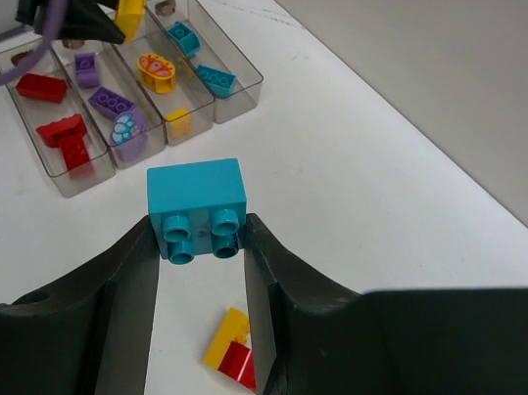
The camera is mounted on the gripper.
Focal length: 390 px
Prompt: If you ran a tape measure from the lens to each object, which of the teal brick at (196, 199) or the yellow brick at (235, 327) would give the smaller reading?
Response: The teal brick

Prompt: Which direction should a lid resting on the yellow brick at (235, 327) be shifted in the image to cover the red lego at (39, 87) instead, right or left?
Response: Left

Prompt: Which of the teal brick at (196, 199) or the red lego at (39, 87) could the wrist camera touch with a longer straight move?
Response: The red lego

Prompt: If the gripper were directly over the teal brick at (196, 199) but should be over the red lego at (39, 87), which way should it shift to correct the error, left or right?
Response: Left

